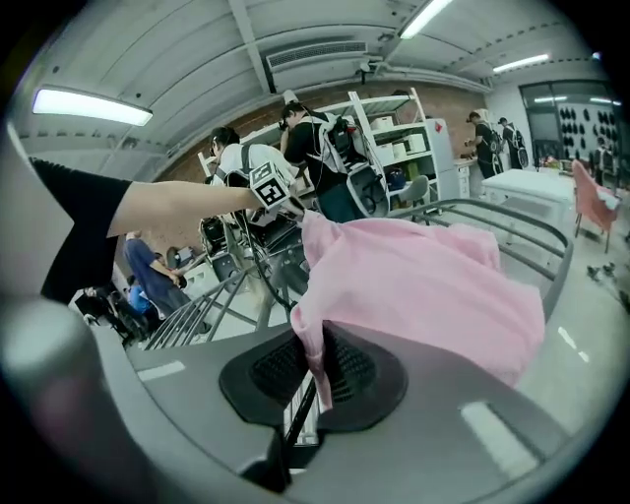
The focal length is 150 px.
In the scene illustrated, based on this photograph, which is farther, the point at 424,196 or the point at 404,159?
the point at 404,159

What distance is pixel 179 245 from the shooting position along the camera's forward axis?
2.336 metres

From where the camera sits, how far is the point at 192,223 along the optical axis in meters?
2.241

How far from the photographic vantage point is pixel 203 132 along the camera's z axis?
161.0 centimetres

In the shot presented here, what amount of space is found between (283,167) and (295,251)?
69.5 centimetres

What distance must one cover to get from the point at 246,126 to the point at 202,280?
245.0 cm

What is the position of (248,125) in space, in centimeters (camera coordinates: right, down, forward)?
(-105.9, -192.8, 179.9)

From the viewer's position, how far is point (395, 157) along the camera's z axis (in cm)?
165.7

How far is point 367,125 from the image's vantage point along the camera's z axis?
144.5 centimetres

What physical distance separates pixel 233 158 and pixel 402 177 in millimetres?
1998

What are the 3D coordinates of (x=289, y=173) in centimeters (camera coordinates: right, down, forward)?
(-17.5, -49.5, 90.7)

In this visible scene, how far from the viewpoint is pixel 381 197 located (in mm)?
1129

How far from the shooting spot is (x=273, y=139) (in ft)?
5.621

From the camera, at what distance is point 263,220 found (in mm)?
381

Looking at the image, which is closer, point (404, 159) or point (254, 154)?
point (254, 154)

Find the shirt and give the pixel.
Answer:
[424,285]

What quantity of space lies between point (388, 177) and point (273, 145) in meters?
1.751
